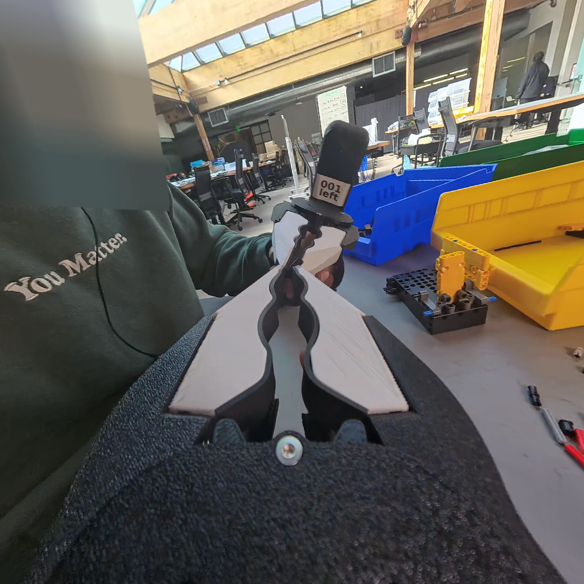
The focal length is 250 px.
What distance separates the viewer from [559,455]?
15.7 centimetres

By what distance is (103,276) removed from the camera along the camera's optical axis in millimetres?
230

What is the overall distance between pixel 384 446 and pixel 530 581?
0.084 feet

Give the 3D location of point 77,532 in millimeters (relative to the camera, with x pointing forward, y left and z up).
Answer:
(44, 38, -43)

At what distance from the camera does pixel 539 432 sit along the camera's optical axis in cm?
17.0

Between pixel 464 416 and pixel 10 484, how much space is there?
282mm

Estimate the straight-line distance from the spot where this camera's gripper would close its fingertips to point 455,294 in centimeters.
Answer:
20.6

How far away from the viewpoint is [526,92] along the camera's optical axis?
431.7 centimetres

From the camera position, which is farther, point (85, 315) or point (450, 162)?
point (450, 162)

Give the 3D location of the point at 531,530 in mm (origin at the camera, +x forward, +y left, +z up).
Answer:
(133, -130, -129)

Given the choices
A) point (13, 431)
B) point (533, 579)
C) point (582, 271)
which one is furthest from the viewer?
point (582, 271)

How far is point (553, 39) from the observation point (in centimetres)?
435.3

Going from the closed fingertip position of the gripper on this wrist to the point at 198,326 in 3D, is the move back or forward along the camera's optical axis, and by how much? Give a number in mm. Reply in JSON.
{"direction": "back", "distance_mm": 62}

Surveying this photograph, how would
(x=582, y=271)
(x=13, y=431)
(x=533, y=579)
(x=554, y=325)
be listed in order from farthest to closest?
1. (x=554, y=325)
2. (x=582, y=271)
3. (x=13, y=431)
4. (x=533, y=579)

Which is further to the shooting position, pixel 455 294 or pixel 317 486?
pixel 455 294

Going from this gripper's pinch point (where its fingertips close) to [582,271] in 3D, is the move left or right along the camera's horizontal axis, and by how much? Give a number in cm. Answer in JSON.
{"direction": "right", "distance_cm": 23.0}

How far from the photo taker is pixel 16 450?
170mm

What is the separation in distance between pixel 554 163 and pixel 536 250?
242 millimetres

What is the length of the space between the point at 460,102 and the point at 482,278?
5.53 metres

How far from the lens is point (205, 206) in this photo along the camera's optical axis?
345.0 centimetres

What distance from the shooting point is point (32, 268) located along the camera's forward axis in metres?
0.18

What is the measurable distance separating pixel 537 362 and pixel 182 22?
6002 millimetres

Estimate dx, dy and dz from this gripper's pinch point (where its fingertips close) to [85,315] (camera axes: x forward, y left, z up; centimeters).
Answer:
(5.6, 17.7, -3.5)

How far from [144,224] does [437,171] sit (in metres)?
0.58

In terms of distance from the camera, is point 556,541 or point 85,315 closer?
point 556,541

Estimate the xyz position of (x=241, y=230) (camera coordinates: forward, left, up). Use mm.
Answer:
(3828, 782, 962)

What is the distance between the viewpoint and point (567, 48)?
4.05 m
